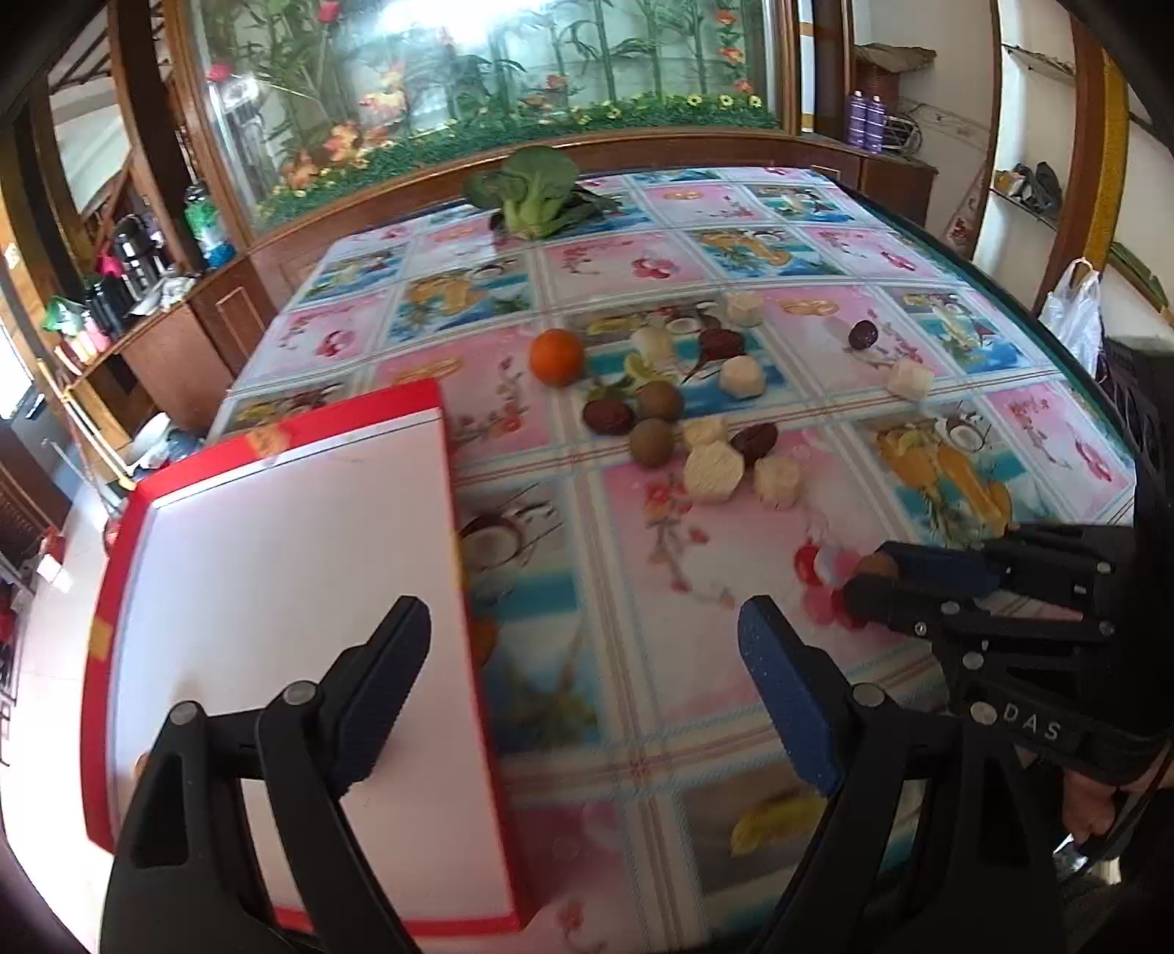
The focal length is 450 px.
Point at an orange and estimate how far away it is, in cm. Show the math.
Pixel: (556, 352)
Opposite edges: (557, 329), (557, 387)
Size in pixels = 387 - 329 = 58 px
Actual size ≈ 3.4 cm
Distance = focal length · actual size / size in pixels = 450 · 3.4 / 58 = 26.4 cm
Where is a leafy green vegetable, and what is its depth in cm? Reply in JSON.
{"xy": [536, 194], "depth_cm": 38.6}
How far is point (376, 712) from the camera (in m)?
0.074
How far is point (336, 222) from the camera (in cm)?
99.8
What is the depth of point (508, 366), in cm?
28.3
